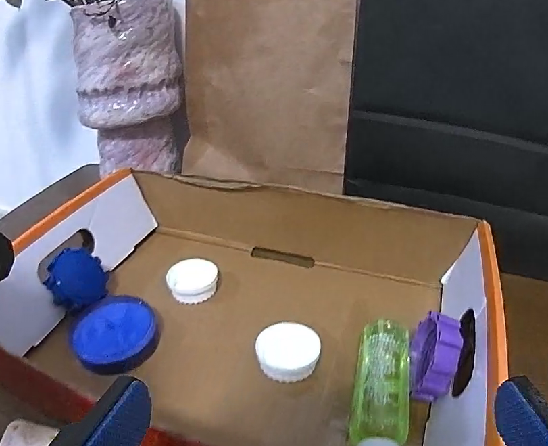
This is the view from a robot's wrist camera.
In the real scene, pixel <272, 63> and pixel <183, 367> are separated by 11.4 in, point to point.
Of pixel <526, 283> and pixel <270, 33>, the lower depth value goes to pixel <526, 283>.
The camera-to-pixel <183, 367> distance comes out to 10.2 in.
